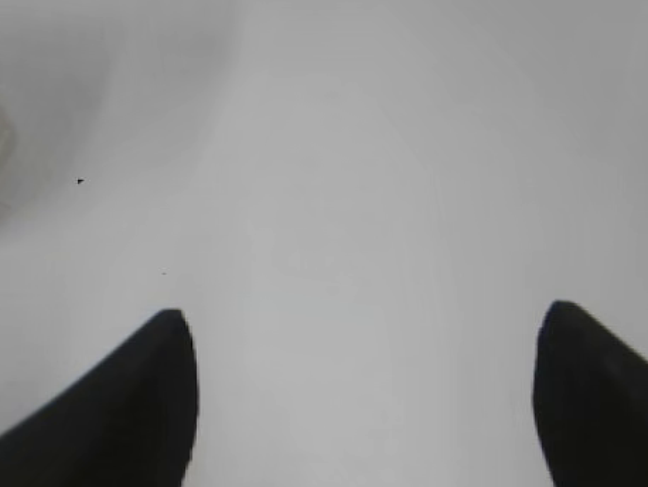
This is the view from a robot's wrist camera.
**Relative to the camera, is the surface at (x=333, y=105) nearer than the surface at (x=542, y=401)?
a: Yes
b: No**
b: No

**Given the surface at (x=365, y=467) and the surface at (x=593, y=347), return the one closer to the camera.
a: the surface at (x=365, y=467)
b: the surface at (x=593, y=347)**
b: the surface at (x=593, y=347)

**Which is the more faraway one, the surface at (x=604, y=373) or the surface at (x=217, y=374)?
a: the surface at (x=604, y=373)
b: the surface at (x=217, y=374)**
b: the surface at (x=217, y=374)

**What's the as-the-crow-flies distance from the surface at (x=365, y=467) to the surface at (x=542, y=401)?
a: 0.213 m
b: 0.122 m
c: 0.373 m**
a: 0.213 m

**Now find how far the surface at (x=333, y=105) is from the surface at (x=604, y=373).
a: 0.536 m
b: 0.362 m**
b: 0.362 m

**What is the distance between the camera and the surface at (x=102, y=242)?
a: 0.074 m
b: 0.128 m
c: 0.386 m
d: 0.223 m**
c: 0.386 m

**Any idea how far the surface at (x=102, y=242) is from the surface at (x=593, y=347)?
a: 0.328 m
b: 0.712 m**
a: 0.328 m

